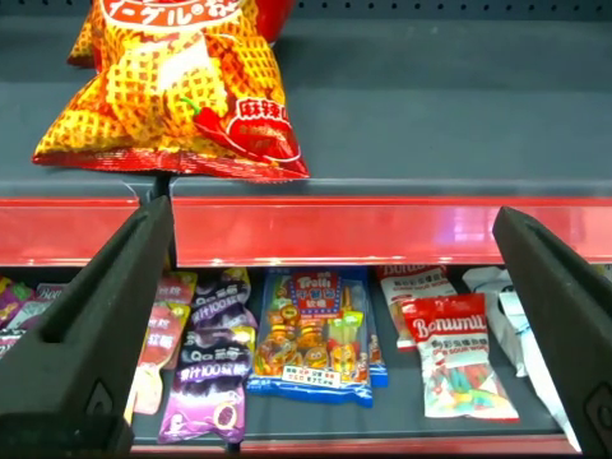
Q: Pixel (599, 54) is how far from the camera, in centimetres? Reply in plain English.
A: Estimated at 40.6 cm.
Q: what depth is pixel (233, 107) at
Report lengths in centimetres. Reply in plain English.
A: Close to 21.9 cm.
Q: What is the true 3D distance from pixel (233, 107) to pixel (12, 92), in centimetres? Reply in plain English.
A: Straight line: 22.0 cm.
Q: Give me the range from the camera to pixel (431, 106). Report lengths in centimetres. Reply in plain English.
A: That's 32.1 cm.
